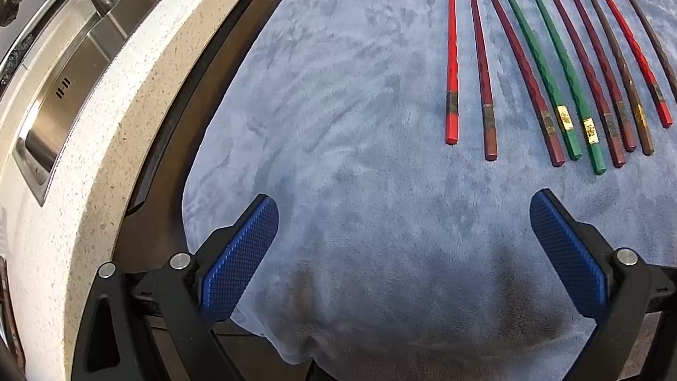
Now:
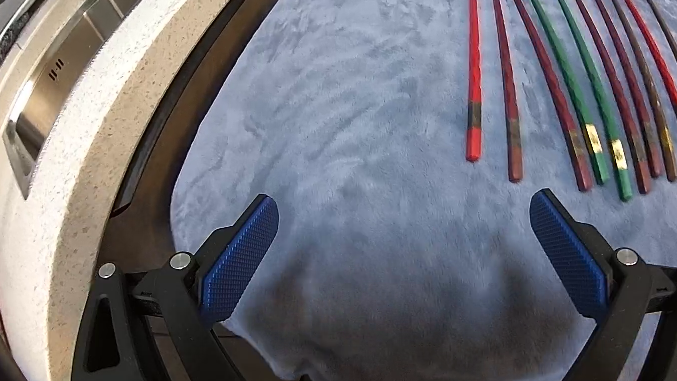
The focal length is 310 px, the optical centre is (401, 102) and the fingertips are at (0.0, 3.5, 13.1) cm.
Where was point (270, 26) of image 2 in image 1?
[267, 36]
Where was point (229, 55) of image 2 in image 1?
[231, 64]
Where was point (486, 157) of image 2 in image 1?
[464, 140]
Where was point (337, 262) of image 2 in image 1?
[333, 240]
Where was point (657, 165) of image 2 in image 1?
[631, 140]
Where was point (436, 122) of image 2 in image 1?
[418, 112]
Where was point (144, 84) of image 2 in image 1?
[154, 92]
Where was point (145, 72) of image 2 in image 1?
[155, 81]
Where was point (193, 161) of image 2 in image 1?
[202, 161]
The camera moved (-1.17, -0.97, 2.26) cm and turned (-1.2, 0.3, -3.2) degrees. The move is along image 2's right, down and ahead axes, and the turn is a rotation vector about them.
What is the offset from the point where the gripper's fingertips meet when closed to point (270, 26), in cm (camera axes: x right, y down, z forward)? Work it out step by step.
In image 1: (267, 36)
Lens distortion: small
Corrected for the turn = (267, 36) rotated by (1.2, -0.3, 3.2) degrees = (269, 22)
Disparity in y = 22 − 26 = -4 px, too small to triangulate
Depth by eye ≈ 28.4 cm
Right of the camera ≈ -13.2 cm
Down from the camera ≈ -7.6 cm
From the fingertips = (right, down, depth) − fingertips = (-13.2, -7.6, 28.4) − (0.0, 3.5, 13.1) = (-13.2, -11.1, 15.3) cm
Between the fingers? no
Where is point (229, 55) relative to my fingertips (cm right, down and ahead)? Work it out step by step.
In image 1: (231, 64)
Lens distortion: too large to triangulate
Depth by eye ≈ 29.5 cm
Right of the camera ≈ -18.6 cm
Down from the camera ≈ -5.1 cm
From the fingertips = (right, down, depth) − fingertips = (-18.6, -5.1, 29.5) − (0.0, 3.5, 13.1) = (-18.6, -8.6, 16.4) cm
Between the fingers? no
